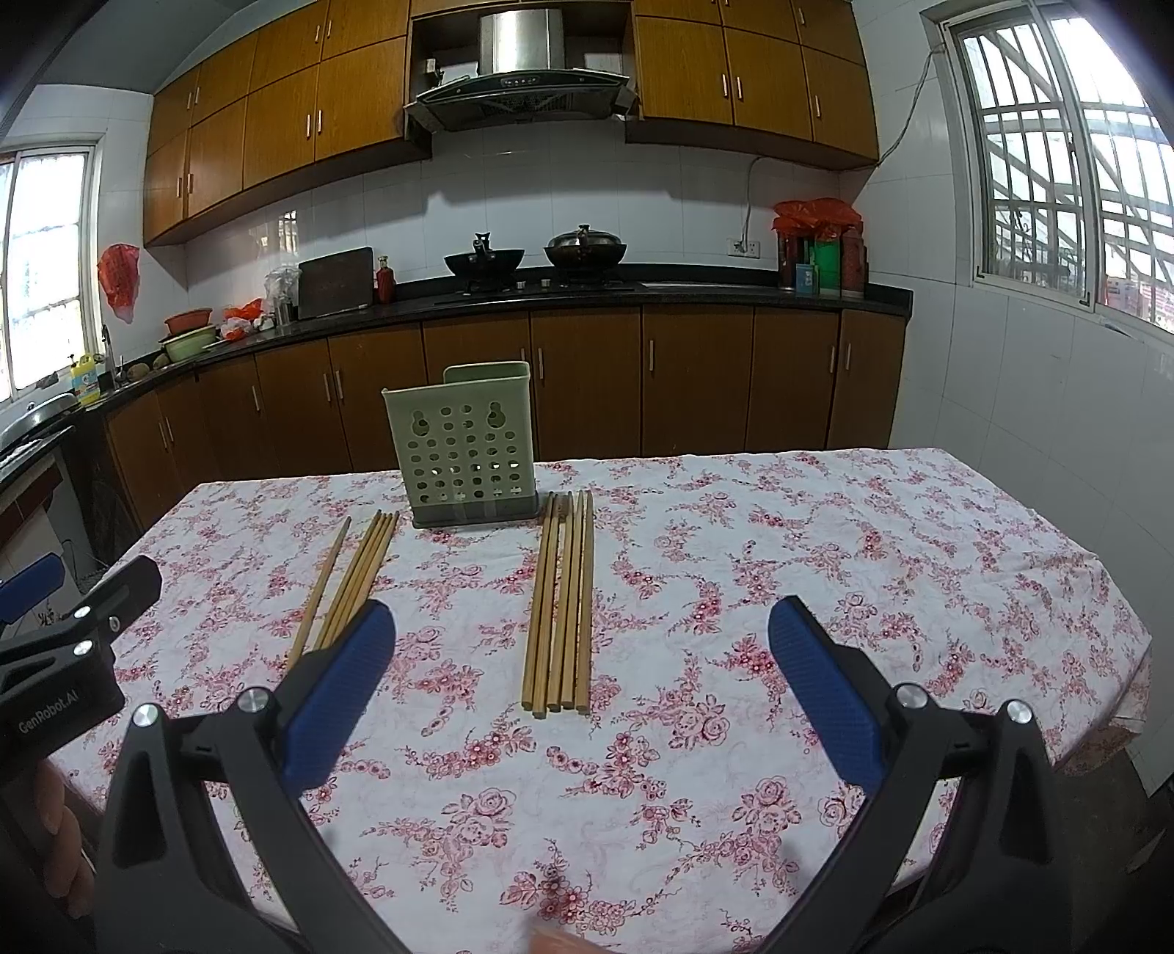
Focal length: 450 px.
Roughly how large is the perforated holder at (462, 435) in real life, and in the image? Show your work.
Physical span ≈ 15.5 cm
Opposite edges: (454, 365), (468, 523)
Apparent span = √((468 − 454)² + (523 − 365)²) = 159 px
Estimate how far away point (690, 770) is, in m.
0.198
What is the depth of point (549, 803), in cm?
18.4
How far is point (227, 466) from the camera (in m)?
1.570
